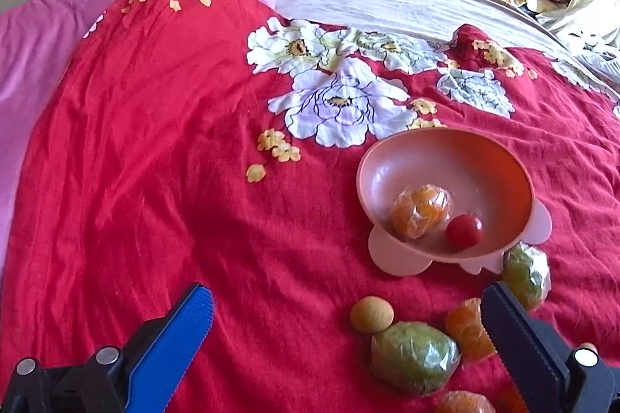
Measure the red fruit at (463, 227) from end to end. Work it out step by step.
Actual size ≈ 2.6 cm
Edge pixels: (459, 215), (470, 247)
Size in pixels = √((470 - 459)² + (247 - 215)²) = 34 px
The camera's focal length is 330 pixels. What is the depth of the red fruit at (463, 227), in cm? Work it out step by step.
Depth = focal length · actual size / size in pixels = 330 · 2.6 / 34 = 25.2 cm
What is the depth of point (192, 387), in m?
0.159
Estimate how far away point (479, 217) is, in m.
0.271
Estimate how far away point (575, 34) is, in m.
1.213
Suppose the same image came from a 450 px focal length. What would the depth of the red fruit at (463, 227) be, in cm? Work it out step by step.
Depth = focal length · actual size / size in pixels = 450 · 2.6 / 34 = 34.4 cm
